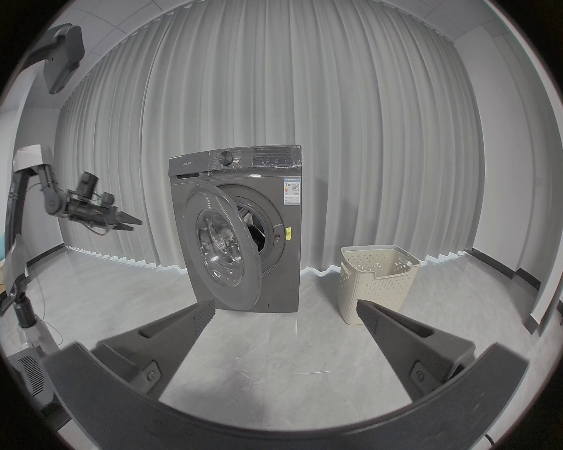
Prompt: Tell me the distance from the viewpoint to point (266,222). [millimeters] Answer in JSON.
Response: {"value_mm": 636}

Prompt: distance from point (363,229) to point (337,128), in millimeters? Answer in JSON.
Response: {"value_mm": 735}

Prompt: Depth estimate for point (334,139), please. [millimeters] Answer in JSON.
Response: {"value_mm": 881}

Prompt: Please report the distance between the lens and point (364,229). [millimeters] Answer in JSON.
Response: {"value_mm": 1059}

Prompt: I'm checking: point (363,229) further than 3000 millimetres from the camera? Answer in JSON.
Response: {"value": false}

Prompt: Relative to the camera, is point (337,128) farther off than point (295,198)? Answer in JSON.
Response: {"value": true}

